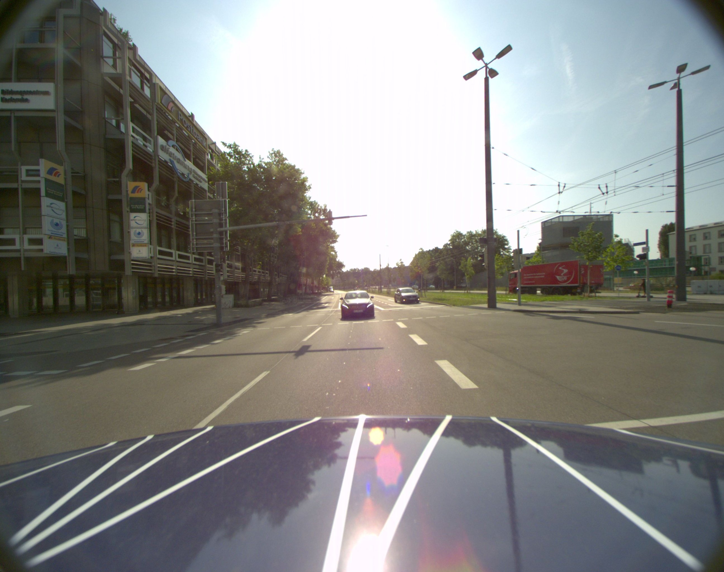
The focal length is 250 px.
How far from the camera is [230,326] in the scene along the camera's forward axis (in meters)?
13.3

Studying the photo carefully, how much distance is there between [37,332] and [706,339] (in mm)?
24572

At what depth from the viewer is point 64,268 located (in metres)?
15.9

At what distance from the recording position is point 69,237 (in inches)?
585

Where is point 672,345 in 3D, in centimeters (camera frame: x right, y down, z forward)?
(734, 134, 603)

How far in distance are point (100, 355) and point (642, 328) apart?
55.7 ft

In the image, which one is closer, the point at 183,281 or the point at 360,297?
the point at 360,297

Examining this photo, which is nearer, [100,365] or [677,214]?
[100,365]

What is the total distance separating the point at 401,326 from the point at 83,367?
9811 mm

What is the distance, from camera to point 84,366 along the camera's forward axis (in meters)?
6.68

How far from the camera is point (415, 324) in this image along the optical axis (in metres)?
11.1

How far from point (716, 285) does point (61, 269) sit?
55.5 meters

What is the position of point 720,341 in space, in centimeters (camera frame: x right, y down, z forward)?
(869, 129, 619)

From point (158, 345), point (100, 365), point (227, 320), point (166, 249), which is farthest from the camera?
point (166, 249)

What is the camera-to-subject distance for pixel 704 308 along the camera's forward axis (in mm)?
12110

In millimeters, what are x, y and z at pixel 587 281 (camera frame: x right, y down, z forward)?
(20793, -720, 23603)

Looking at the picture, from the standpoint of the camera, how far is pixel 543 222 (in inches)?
1945

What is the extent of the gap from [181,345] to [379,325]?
758 centimetres

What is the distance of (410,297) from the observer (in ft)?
73.5

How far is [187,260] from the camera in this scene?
25.4m

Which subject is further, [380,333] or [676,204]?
[676,204]

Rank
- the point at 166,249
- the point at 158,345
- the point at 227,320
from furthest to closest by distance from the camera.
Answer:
the point at 166,249 > the point at 227,320 > the point at 158,345

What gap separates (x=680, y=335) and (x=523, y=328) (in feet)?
11.8
